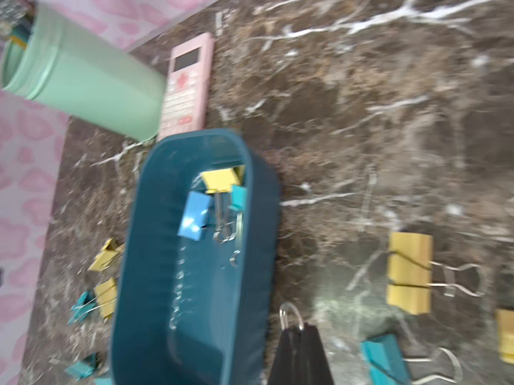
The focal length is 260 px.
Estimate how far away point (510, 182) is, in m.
0.176
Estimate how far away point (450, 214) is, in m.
0.191
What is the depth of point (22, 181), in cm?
57.0
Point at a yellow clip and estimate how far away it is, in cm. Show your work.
Location: (111, 249)
Endpoints: (96, 271), (116, 243)
Size in pixels = √((116 - 96)² + (271 - 243)²) = 34 px
Actual size ≈ 5.6 cm
Distance from the camera = focal length · actual size / size in pixels = 260 · 5.6 / 34 = 42.8 cm
